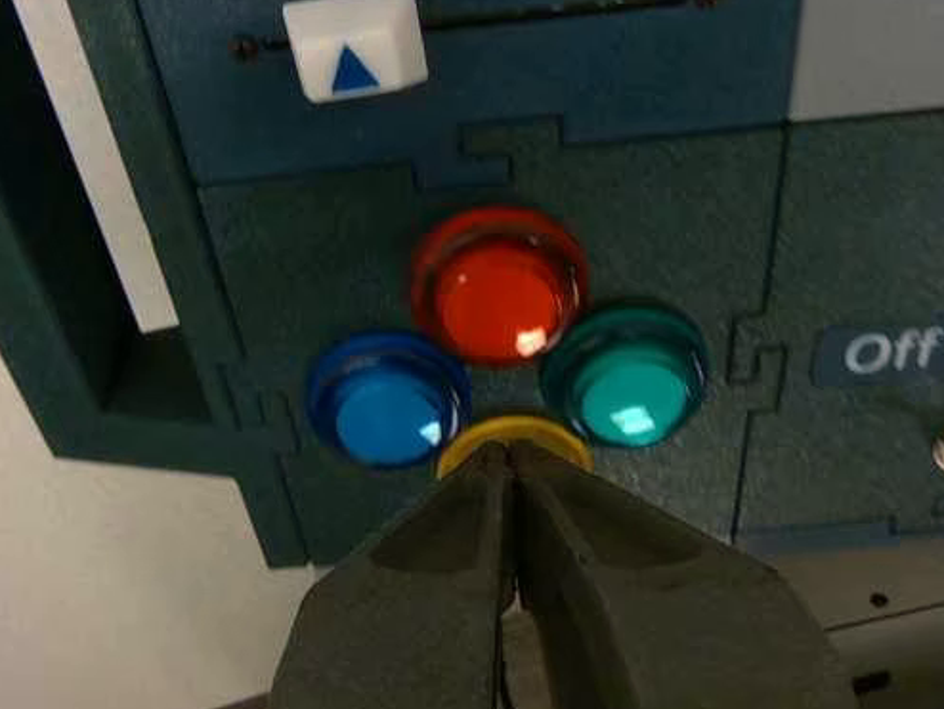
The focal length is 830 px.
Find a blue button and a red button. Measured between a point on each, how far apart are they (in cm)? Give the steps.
Blue button: pixel (386, 392), depth ≈ 15.7 cm
Red button: pixel (499, 262), depth ≈ 14.3 cm
Offset across the image ≈ 3.1 cm
Depth offset = 15.7 − 14.3 = 1.4 cm
Distance = √(offset across the image² + depth offset²) = √(3.1² + 1.4²) = 3.4 cm
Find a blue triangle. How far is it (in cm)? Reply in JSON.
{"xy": [352, 77], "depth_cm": 11.5}
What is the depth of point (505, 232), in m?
0.144
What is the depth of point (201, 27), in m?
0.125
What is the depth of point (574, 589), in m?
0.097
